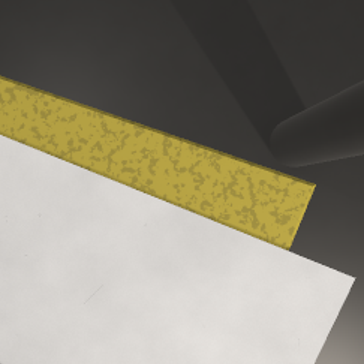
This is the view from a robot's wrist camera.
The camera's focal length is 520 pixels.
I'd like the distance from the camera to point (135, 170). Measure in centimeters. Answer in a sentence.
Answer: The range from the camera to point (135, 170) is 30.4 cm.
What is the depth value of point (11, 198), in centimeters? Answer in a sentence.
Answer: The camera is separated from point (11, 198) by 29.3 cm.
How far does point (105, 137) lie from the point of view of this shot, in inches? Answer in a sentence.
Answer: The distance from the camera to point (105, 137) is 11.9 in.
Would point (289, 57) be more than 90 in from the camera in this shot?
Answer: No
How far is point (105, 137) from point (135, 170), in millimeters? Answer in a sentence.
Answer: The distance of point (105, 137) from point (135, 170) is about 26 mm.
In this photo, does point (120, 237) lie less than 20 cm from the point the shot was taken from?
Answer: No
